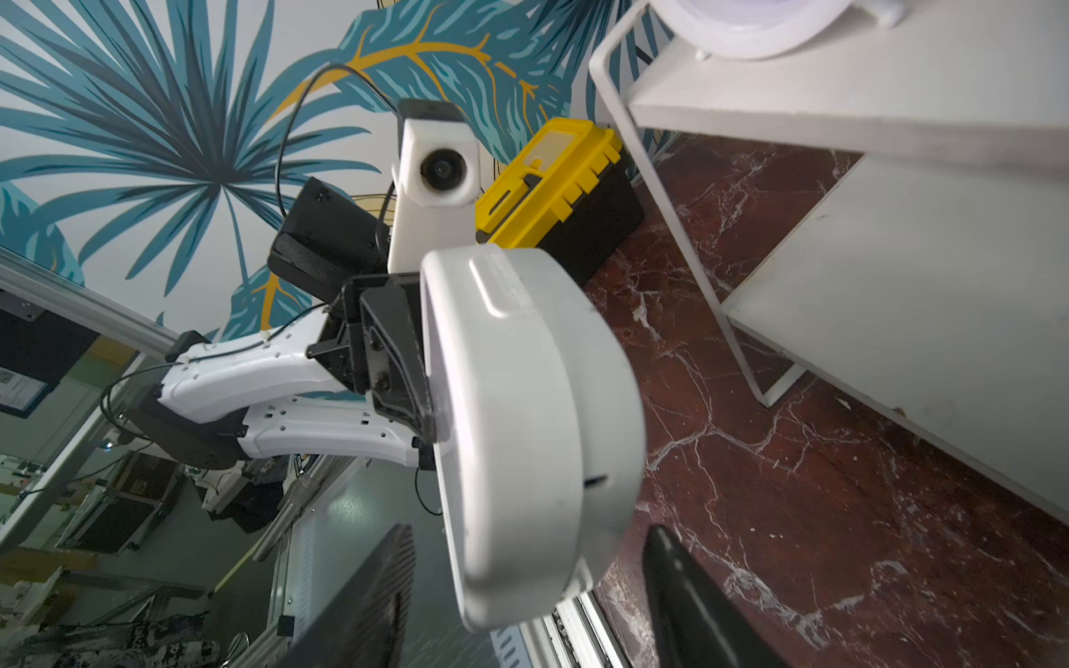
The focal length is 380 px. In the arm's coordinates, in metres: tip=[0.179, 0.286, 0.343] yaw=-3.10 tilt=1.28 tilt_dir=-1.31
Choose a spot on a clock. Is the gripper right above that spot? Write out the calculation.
Clock: at (532, 427)
Spot straight below the gripper: (769, 653)
Error right in the image ≈ 0.023 m, ignoring height (the point only appears left of the landing spot because of the viewpoint)
Error up in the image ≈ 0.008 m
Image right, in the arm's axes = (cos(yaw), sin(yaw)) = (cos(-3.10), sin(-3.10)) = (-0.999, -0.042)
Image up, in the arm's axes = (-sin(yaw), cos(yaw)) = (0.042, -0.999)
Move = error right × image right + error up × image up = 0.023 × (-0.999, -0.042) + 0.008 × (0.042, -0.999) = (-0.023, -0.009) m
New position = tip + move = (0.179, 0.286) + (-0.023, -0.009) = (0.156, 0.277) m
Length of the move = √((-0.023)² + (-0.009)²) = 0.025 m
Lined up (within 0.02 m)? 0.025 ≥ 0.02, so no
